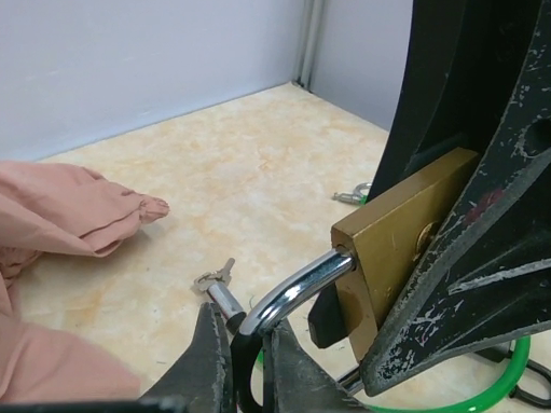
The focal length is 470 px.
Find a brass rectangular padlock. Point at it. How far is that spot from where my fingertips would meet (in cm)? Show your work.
Where the fingertips would meet: pixel (254, 318), depth ≈ 14.9 cm
Brass rectangular padlock: pixel (385, 233), depth ≈ 12.1 cm
Forward = object depth − fingertip depth = 12.1 − 14.9 = -2.8 cm
Right of the fingertips ≈ 3.4 cm
Down from the fingertips ≈ -2.6 cm
Straight-line distance = √(forward² + right² + down²) = √((-2.8)² + 3.4² + (-2.6)²) = 5.1 cm
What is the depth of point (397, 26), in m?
0.738
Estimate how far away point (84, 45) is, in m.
0.557
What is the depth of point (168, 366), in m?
0.377
